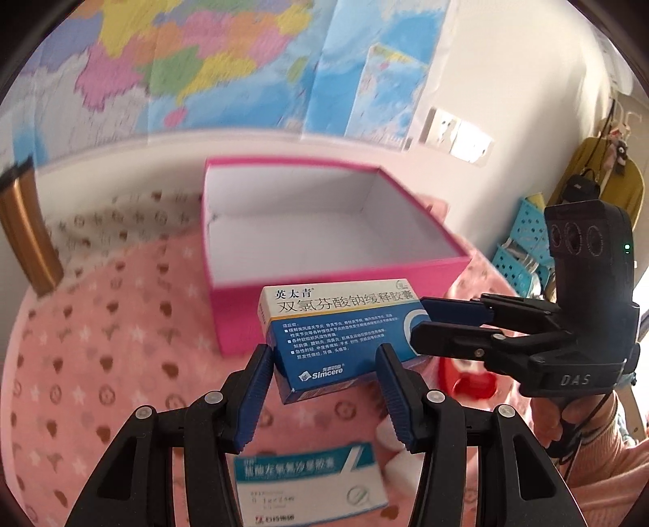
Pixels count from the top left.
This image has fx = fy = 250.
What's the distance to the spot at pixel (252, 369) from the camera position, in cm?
It's about 9.4cm away.
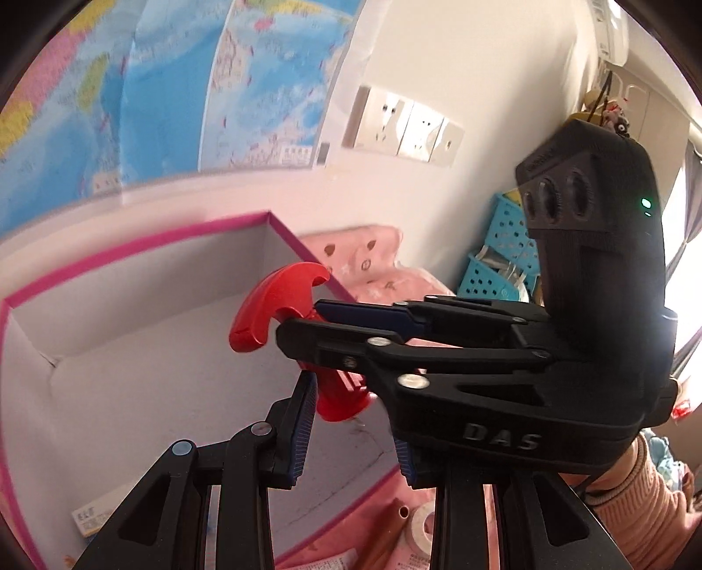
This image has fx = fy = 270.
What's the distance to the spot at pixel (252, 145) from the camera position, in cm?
It's about 21.4cm away.
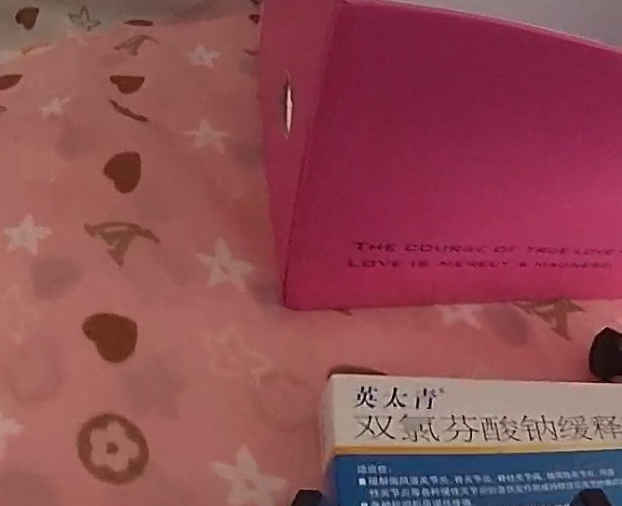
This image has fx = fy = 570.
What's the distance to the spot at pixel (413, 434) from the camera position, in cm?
It's about 12.3cm away.
